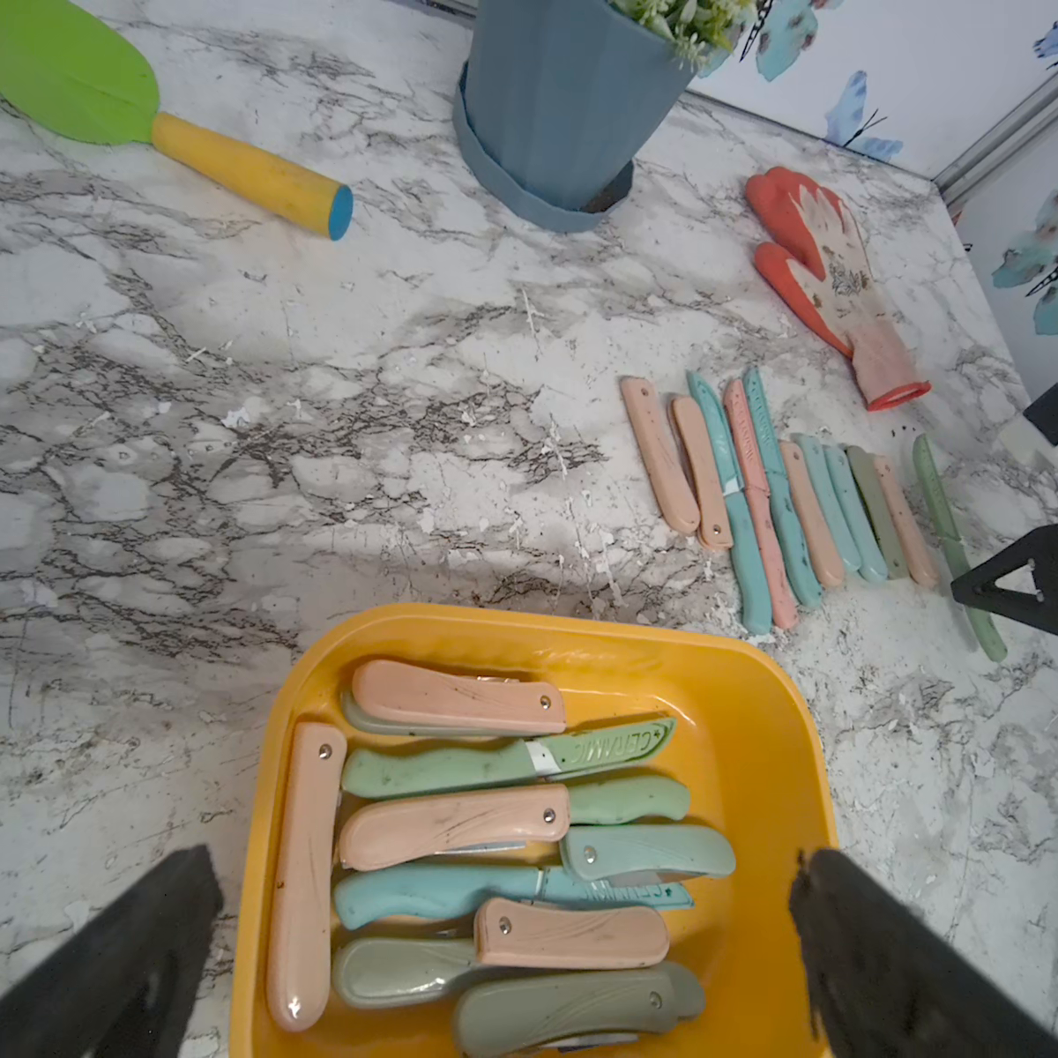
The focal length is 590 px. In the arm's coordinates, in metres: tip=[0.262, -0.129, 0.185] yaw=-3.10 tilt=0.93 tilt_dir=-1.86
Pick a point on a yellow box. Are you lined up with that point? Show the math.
Yellow box: at (757, 724)
Going straight down, the gripper lands at: (333, 832)
Error right in the image ~ 0.190 m
Error up in the image ~ 0.042 m
Image right, in the arm's axes = (cos(yaw), sin(yaw)) = (cos(-3.10), sin(-3.10)) = (-0.999, -0.042)
Image up, in the arm's axes = (-sin(yaw), cos(yaw)) = (0.042, -0.999)
Move = error right * image right + error up * image up = 0.190 * (-0.999, -0.042) + 0.042 * (0.042, -0.999) = (-0.188, -0.050) m
New position = tip + move = (0.262, -0.129) + (-0.188, -0.050) = (0.074, -0.179) m
Length of the move = sqrt((-0.188)**2 + (-0.050)**2) = 0.195 m
Lined up (within 0.02 m)? 0.195 >= 0.02, so no
